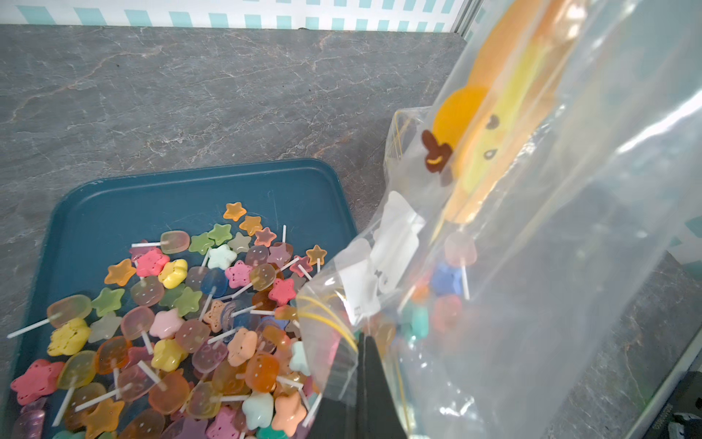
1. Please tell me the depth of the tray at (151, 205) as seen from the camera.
0.249 metres
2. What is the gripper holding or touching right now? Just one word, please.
Bag
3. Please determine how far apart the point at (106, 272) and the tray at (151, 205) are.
0.067 metres
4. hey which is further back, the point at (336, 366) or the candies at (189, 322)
The candies at (189, 322)
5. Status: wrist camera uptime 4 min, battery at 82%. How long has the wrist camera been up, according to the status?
4 minutes
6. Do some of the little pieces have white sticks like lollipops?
Yes, they do.
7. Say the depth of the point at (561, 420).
0.246 metres
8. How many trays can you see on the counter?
There is one tray.
